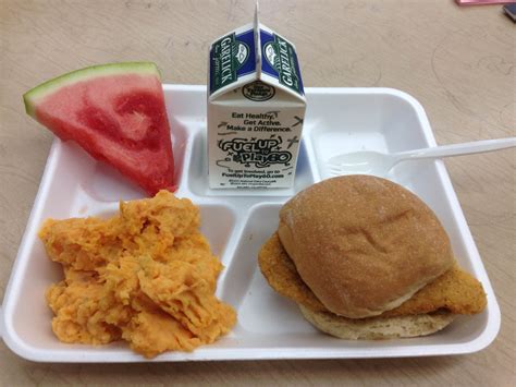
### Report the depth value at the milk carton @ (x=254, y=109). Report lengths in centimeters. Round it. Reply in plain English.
The camera sees the milk carton @ (x=254, y=109) at a depth of 38 cm.

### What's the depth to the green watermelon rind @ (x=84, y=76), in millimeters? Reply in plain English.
The distance from the camera to the green watermelon rind @ (x=84, y=76) is 435 mm.

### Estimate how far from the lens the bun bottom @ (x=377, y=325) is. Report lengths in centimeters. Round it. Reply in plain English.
In this image, the depth of the bun bottom @ (x=377, y=325) is roughly 36 cm.

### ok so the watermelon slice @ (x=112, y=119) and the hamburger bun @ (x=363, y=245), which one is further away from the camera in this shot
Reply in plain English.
Of the watermelon slice @ (x=112, y=119) and the hamburger bun @ (x=363, y=245), the one sitting further away is the watermelon slice.

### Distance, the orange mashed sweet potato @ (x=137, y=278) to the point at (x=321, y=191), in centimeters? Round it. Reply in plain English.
In the real scene, the orange mashed sweet potato @ (x=137, y=278) and the point at (x=321, y=191) are separated by 11 cm, point to point.

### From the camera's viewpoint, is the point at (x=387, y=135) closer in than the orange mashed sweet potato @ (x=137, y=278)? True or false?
false

